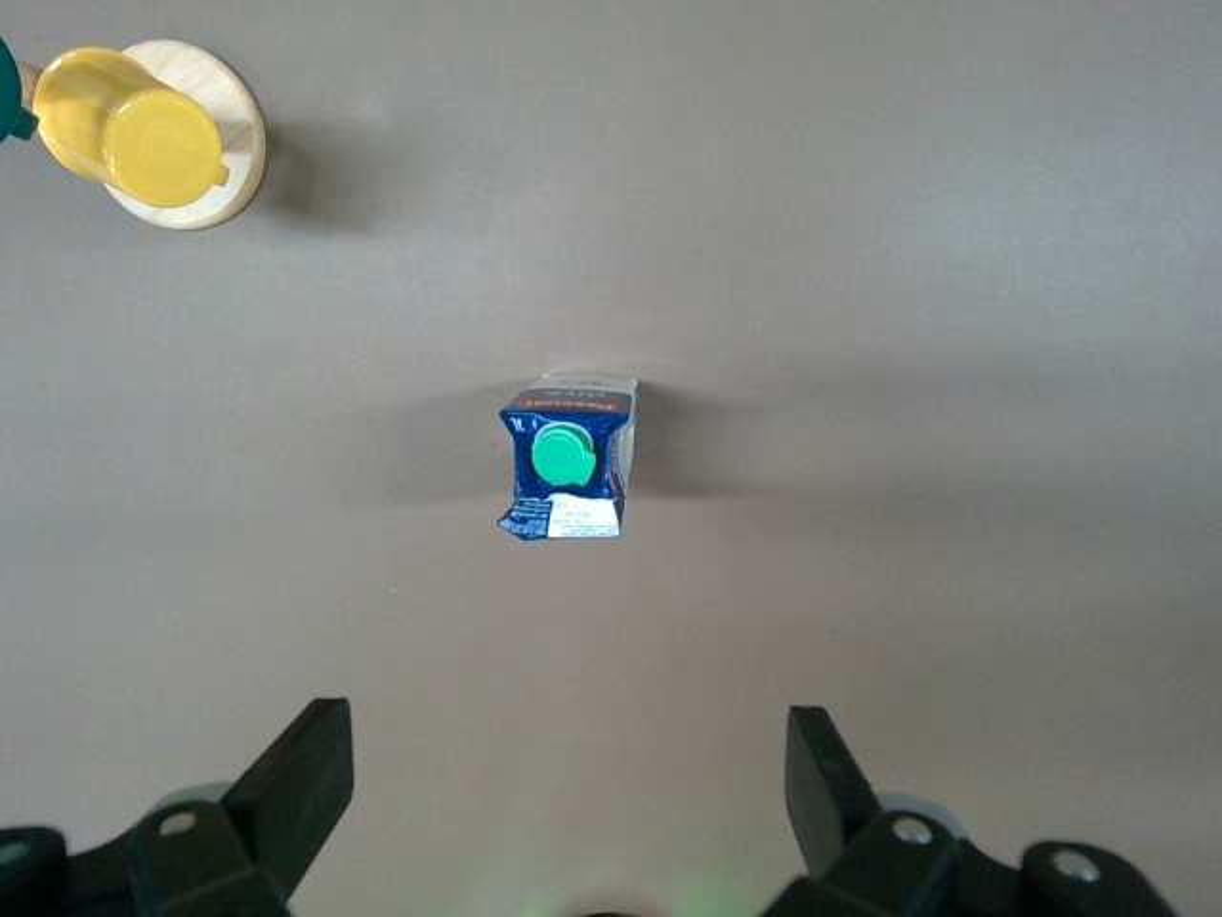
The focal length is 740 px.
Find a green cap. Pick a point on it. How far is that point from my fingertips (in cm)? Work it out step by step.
Where the fingertips would meet: pixel (570, 746), depth ≈ 16.4 cm
Green cap: pixel (562, 453), depth ≈ 39.5 cm
Ahead = object depth - fingertip depth = 39.5 - 16.4 = 23.1 cm
Right of the fingertips ≈ -1.9 cm
Down from the fingertips ≈ -6.9 cm
Total distance = sqrt(ahead^2 + right^2 + down^2) = sqrt(23.1^2 + (-1.9)^2 + (-6.9)^2) = 24.2 cm
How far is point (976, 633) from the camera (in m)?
0.621
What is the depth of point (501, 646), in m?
0.638
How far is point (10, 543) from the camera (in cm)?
63.0
